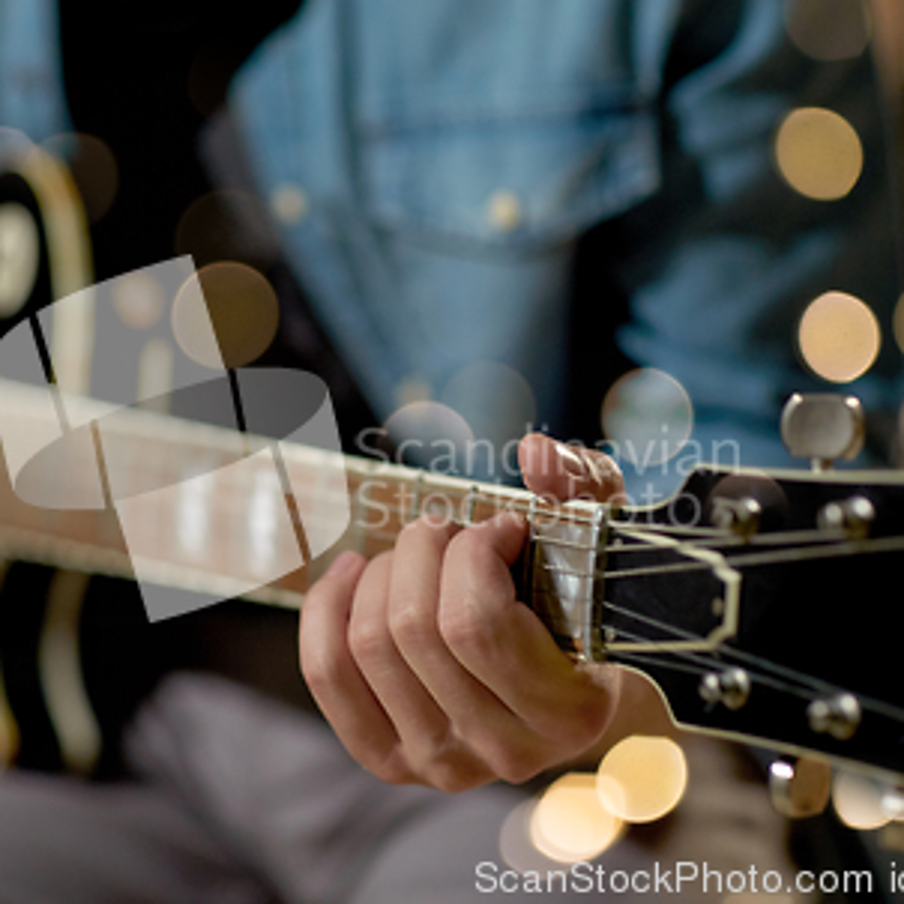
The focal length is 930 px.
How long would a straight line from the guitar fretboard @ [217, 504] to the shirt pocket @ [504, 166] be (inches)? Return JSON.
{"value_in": 7.4}
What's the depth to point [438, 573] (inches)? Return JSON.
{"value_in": 8.8}
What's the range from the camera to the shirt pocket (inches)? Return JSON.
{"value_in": 14.7}
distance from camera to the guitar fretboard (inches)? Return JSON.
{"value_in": 11.4}
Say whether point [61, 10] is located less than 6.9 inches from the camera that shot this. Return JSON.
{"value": false}
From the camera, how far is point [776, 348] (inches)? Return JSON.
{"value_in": 13.5}
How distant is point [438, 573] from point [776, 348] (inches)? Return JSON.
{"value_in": 7.6}
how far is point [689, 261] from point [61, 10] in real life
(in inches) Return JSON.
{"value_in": 12.0}
